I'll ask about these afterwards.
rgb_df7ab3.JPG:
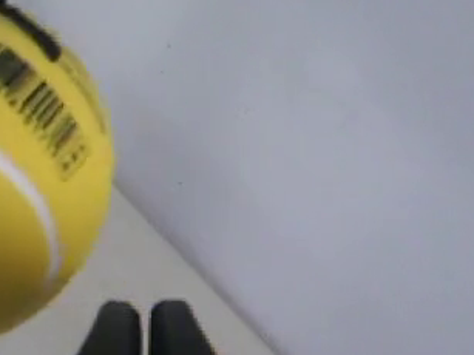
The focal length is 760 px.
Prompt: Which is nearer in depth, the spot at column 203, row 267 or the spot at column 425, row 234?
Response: The spot at column 425, row 234

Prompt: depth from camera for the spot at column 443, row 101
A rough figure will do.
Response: 13 in

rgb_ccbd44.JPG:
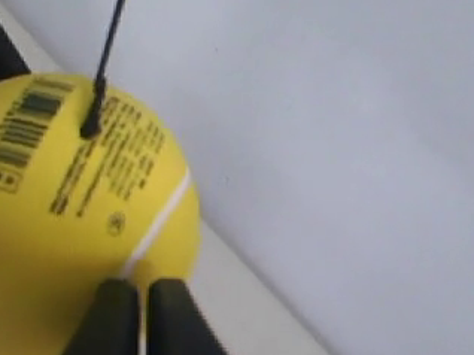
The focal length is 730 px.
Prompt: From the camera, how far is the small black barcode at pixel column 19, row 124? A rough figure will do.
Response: 4 in

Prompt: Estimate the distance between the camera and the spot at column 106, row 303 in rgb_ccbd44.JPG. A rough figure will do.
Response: 4 in

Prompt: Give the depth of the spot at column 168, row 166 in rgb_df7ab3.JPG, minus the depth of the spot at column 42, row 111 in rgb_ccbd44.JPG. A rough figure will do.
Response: 12 in

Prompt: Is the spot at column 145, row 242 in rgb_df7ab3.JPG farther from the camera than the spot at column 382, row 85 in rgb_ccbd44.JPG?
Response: Yes

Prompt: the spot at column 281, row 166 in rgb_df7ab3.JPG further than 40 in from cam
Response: No

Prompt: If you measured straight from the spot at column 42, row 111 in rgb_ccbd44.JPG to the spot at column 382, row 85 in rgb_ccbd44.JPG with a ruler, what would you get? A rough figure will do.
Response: 10 in

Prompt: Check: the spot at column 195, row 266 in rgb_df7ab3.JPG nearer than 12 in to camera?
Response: No

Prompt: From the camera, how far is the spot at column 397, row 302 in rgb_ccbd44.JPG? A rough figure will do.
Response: 15 in

